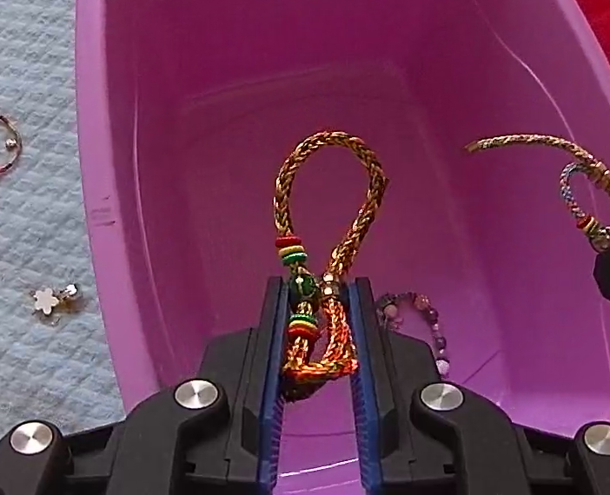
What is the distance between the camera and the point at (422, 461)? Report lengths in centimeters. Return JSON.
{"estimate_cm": 7.1}
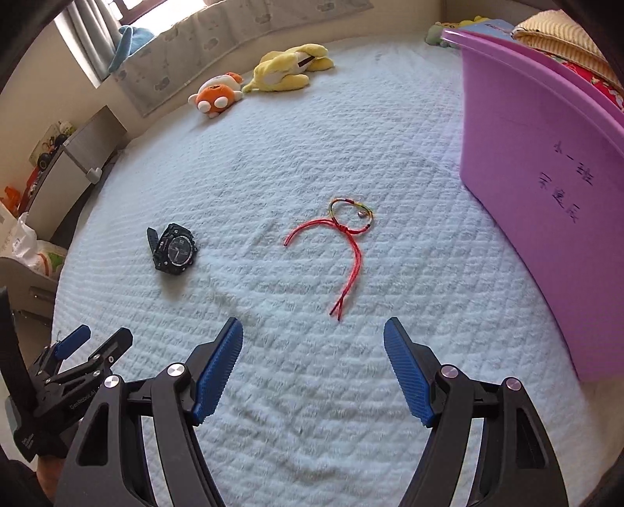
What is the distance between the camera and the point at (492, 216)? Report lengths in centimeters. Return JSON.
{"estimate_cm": 20.7}
